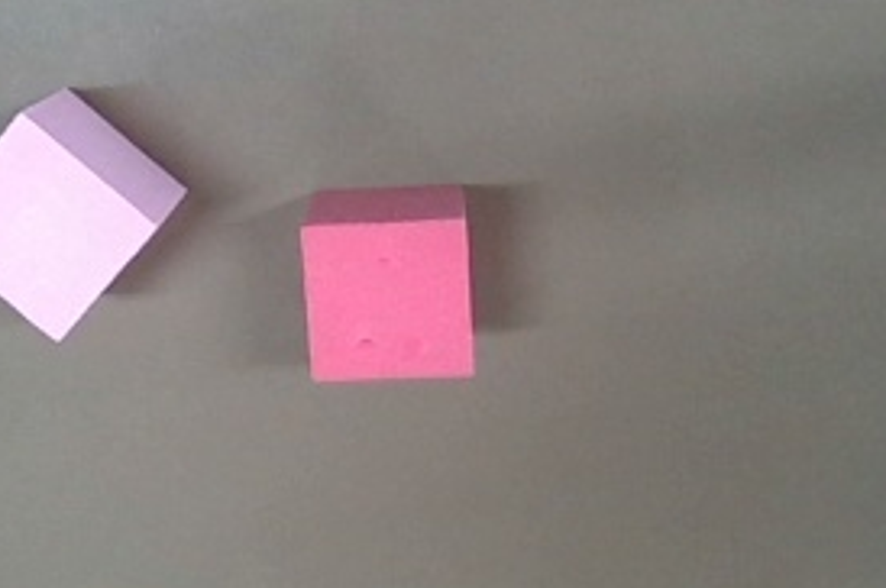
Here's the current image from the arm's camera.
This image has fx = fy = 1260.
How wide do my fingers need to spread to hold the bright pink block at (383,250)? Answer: 58 mm or so.
